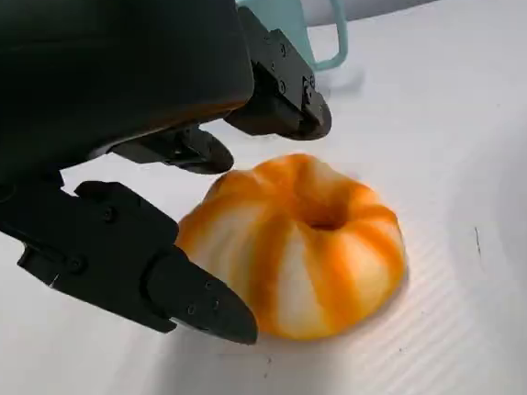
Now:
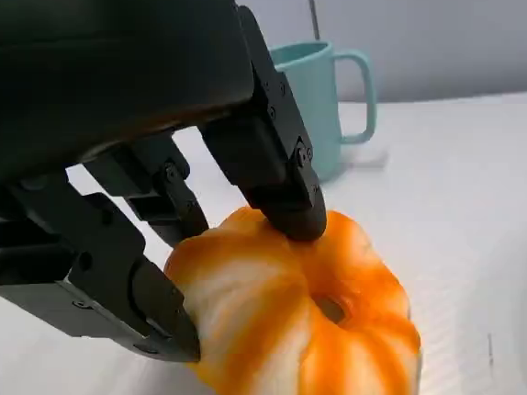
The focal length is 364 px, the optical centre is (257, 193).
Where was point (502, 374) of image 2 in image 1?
[488, 259]
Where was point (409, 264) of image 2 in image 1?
[397, 177]
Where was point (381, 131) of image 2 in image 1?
[354, 52]
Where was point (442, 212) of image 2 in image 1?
[423, 123]
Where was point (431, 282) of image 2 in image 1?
[418, 191]
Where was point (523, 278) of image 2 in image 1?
[503, 173]
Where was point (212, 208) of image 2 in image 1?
hidden
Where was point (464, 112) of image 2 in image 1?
[435, 18]
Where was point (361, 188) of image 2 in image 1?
[342, 112]
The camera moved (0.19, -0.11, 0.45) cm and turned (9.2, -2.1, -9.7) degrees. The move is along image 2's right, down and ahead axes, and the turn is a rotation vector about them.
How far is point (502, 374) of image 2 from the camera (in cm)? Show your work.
Same point in image 1: (488, 259)
Lens distortion: small
With the camera's turn undone = (488, 259) rotated by (-9.2, 2.1, 9.7) degrees = (499, 367)
Disparity in y = 367 - 374 = -7 px, too small to triangulate
Estimated depth ≈ 14.1 cm
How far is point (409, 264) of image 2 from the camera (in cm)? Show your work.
Same point in image 1: (397, 177)
Lens distortion: small
With the camera's turn undone = (397, 177) rotated by (-9.2, 2.1, 9.7) degrees = (410, 261)
Disparity in y = 261 - 264 = -3 px, too small to triangulate
Estimated depth ≈ 20.0 cm
